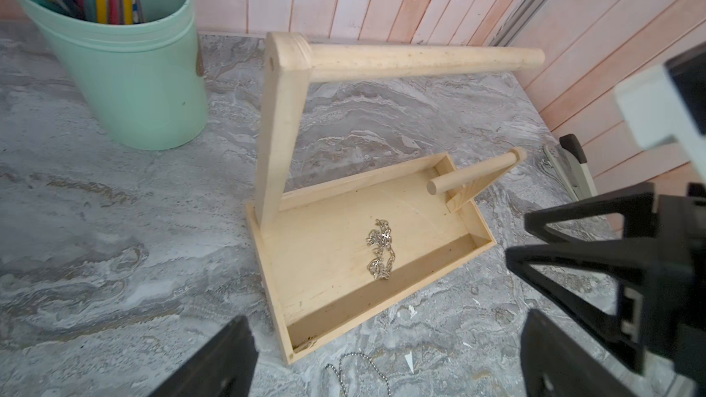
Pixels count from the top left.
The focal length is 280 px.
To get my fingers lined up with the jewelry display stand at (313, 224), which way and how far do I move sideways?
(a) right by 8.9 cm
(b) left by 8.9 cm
(b) left by 8.9 cm
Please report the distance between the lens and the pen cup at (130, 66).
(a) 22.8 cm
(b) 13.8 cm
(a) 22.8 cm
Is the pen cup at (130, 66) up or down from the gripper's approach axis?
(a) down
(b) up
(b) up
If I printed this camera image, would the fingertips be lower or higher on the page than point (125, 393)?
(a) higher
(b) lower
(a) higher
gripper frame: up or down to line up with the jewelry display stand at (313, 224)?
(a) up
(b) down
(b) down
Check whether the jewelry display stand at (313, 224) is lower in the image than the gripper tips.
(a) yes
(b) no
(b) no
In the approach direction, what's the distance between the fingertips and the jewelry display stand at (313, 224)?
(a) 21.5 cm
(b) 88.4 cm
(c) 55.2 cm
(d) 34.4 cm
(a) 21.5 cm
